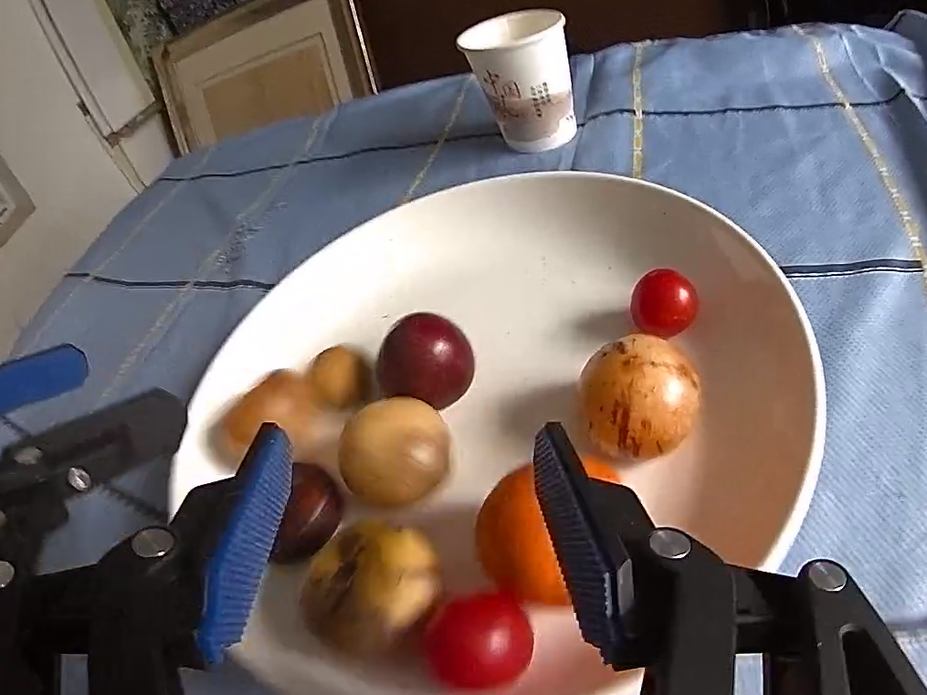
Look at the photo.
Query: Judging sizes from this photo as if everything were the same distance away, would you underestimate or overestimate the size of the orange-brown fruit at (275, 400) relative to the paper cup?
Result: Overestimate
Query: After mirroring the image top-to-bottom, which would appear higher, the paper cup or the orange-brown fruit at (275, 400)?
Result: The orange-brown fruit
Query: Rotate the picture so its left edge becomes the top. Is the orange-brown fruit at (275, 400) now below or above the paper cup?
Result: Above
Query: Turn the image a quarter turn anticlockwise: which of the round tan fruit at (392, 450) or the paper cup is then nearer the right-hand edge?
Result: The round tan fruit
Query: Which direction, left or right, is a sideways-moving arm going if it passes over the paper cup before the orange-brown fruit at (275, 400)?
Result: Left
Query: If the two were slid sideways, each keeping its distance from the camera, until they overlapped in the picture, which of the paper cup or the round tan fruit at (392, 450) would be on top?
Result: The round tan fruit
